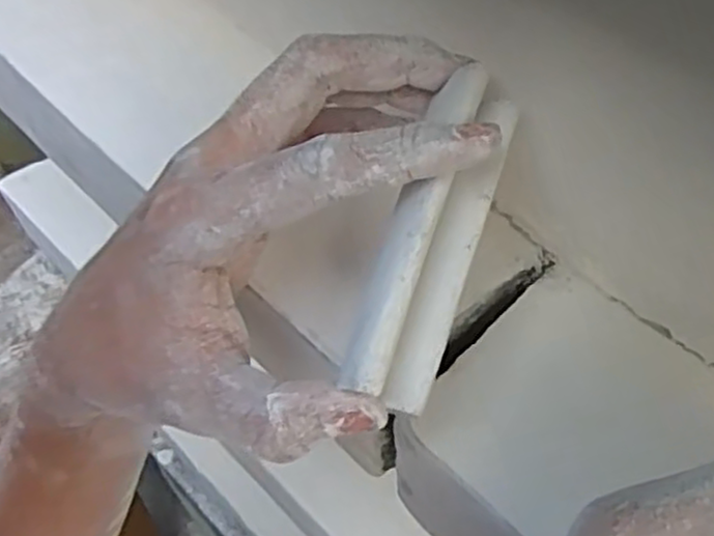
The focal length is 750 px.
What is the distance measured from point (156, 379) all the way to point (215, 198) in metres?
0.059

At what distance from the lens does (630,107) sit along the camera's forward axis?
8.28 inches

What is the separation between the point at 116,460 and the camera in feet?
1.072

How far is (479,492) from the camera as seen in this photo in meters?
0.228

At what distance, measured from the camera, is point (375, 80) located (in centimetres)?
23.0

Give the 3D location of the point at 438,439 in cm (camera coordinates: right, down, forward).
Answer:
(2.6, 5.4, 23.5)

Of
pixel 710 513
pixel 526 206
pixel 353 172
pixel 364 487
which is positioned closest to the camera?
pixel 710 513

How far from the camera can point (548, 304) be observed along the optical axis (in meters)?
0.265

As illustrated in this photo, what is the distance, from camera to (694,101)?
0.622 ft

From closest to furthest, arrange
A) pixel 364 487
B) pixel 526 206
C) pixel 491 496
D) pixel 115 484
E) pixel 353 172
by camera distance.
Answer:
pixel 353 172 → pixel 491 496 → pixel 526 206 → pixel 115 484 → pixel 364 487

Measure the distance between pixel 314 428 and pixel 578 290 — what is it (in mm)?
115

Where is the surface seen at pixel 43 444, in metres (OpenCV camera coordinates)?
(-0.116, 0.066, 0.299)

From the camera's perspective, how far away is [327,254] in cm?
28.3

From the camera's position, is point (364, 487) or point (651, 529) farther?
point (364, 487)

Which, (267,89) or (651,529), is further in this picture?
(267,89)

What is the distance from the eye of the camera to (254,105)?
23.0cm

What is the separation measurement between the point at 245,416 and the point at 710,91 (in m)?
0.151

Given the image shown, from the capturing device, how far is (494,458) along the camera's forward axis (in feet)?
0.760

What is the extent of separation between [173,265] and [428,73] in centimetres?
9.5

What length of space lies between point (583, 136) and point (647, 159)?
0.024 m

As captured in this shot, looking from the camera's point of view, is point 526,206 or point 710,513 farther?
point 526,206

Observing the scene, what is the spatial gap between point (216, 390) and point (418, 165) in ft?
0.282

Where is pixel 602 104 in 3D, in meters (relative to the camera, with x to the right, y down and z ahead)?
(0.075, -0.050, 0.220)
